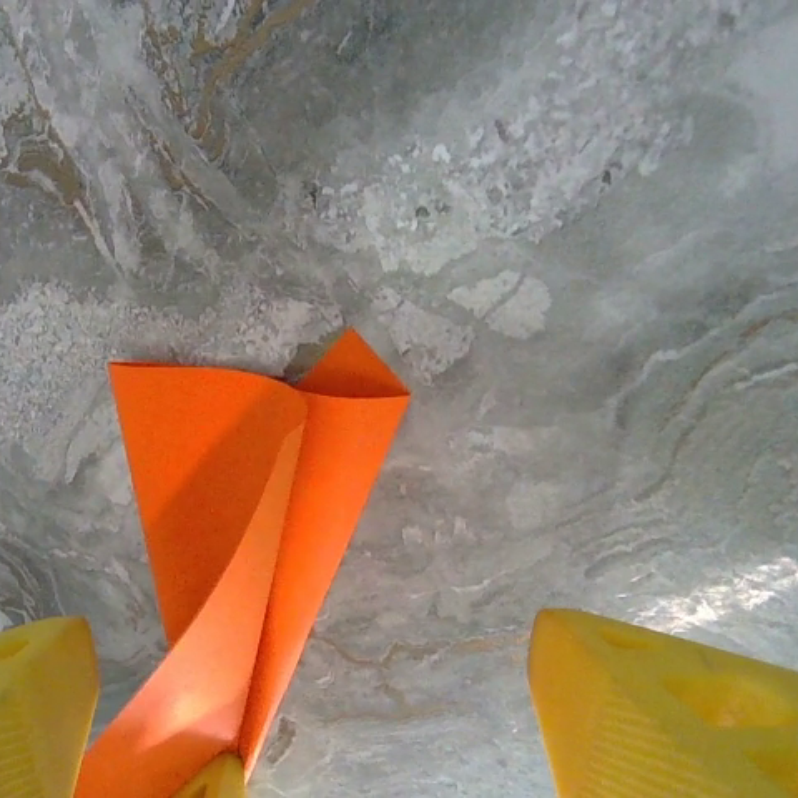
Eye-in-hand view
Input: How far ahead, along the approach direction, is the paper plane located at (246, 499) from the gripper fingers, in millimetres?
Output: ~64 mm
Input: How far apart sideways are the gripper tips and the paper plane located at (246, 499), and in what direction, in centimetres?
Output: 1.5 cm to the left
